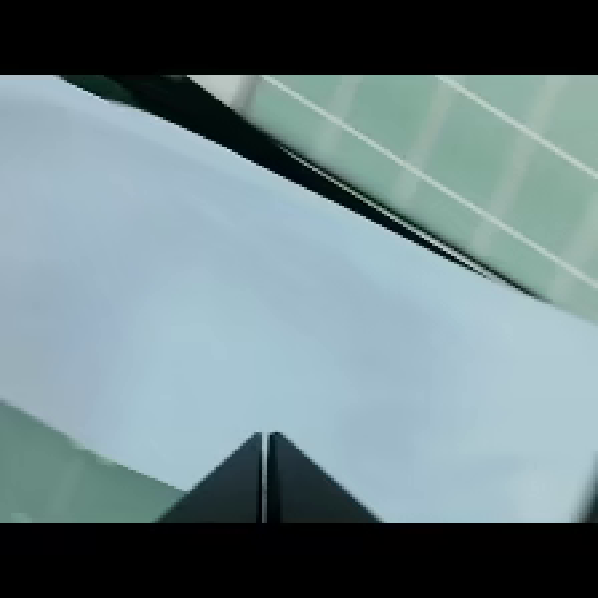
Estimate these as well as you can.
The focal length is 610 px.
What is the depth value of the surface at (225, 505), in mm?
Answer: 138 mm
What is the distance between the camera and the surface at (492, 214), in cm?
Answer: 40.7 cm
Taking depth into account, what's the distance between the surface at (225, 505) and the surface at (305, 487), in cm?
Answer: 2.2 cm
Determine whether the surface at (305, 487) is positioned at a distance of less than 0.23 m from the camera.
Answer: yes
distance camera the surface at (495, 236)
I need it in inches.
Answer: 16.1 in
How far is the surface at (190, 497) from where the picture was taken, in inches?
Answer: 5.6 in
